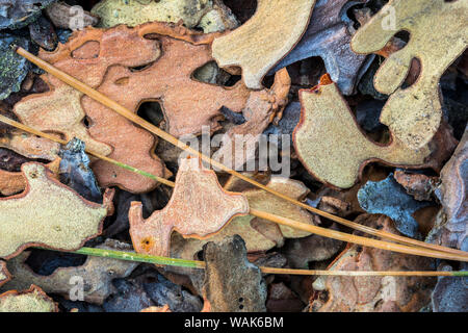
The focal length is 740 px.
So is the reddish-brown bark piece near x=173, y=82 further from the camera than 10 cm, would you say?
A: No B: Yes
B
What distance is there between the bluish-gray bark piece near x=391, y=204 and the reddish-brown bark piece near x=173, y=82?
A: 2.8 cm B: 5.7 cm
B
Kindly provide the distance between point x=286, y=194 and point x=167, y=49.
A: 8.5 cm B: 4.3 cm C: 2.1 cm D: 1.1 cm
B
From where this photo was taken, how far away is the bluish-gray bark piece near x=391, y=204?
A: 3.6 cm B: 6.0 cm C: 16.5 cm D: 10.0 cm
C
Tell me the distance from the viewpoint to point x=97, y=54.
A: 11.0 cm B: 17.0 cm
B
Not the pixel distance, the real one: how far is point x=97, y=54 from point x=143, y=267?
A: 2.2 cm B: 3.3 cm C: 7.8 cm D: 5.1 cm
D
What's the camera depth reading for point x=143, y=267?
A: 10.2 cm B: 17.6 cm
B
